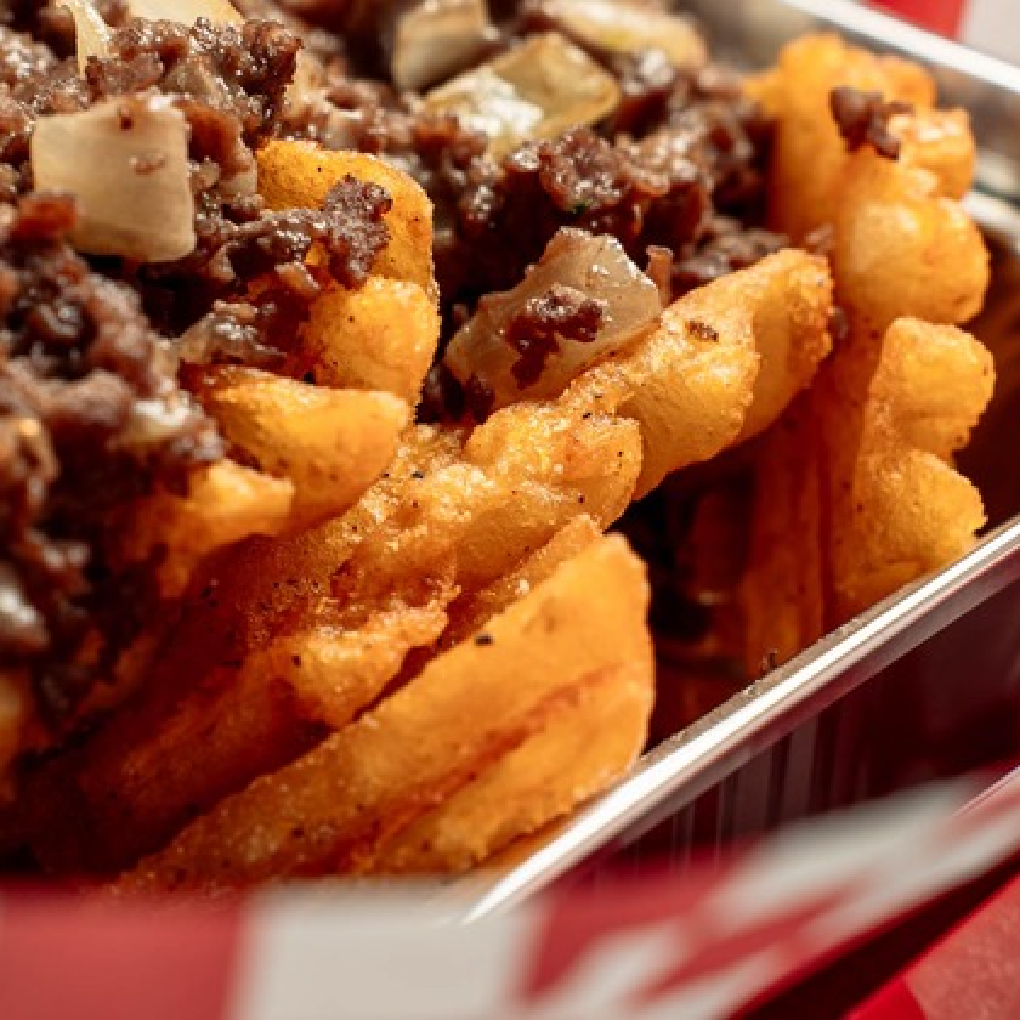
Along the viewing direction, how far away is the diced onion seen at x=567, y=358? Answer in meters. about 0.192 meters
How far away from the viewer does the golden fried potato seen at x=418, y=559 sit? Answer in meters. about 0.179 meters
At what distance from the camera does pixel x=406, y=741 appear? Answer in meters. about 0.168 meters
